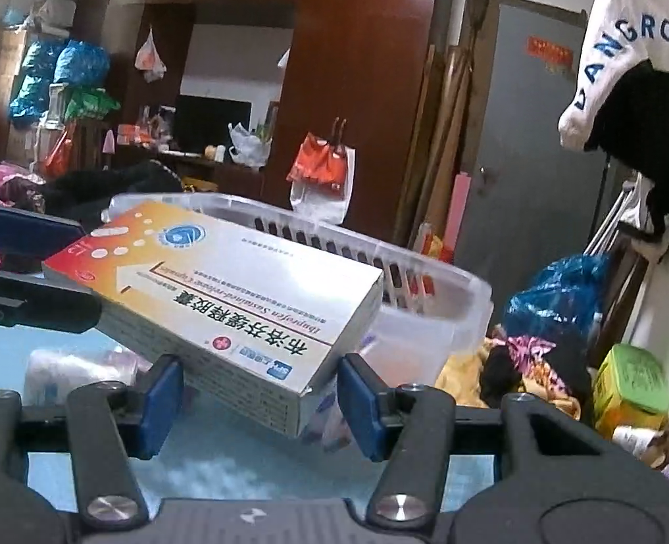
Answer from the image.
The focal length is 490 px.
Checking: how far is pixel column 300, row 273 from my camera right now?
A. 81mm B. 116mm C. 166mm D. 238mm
C. 166mm

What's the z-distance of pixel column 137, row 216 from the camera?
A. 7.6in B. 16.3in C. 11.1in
A. 7.6in

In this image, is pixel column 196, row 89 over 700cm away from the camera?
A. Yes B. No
B. No

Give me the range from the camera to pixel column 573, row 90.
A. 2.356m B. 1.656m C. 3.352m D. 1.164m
A. 2.356m

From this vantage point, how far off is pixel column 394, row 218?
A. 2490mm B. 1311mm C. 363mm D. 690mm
A. 2490mm

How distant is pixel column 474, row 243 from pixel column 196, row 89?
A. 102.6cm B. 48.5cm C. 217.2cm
C. 217.2cm

